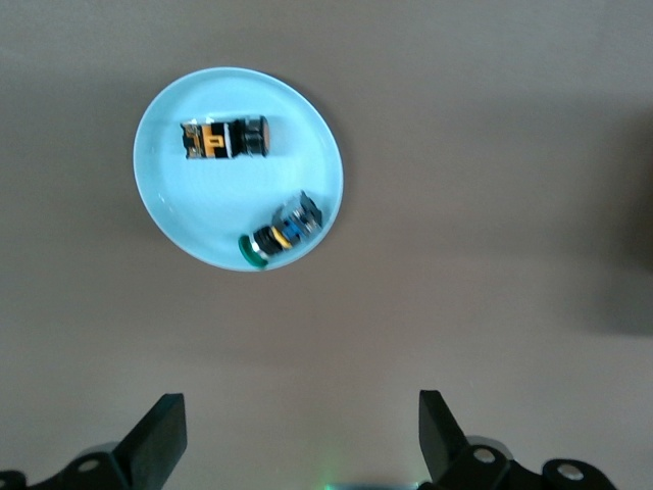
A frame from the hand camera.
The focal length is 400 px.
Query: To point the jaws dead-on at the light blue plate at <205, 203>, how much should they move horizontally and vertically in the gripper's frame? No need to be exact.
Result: Left: 11 centimetres, then up: 9 centimetres.
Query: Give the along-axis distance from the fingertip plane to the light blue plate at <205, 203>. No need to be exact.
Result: 22 centimetres.
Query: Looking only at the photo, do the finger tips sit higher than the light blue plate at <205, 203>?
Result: No.
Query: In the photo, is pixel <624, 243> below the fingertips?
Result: No.
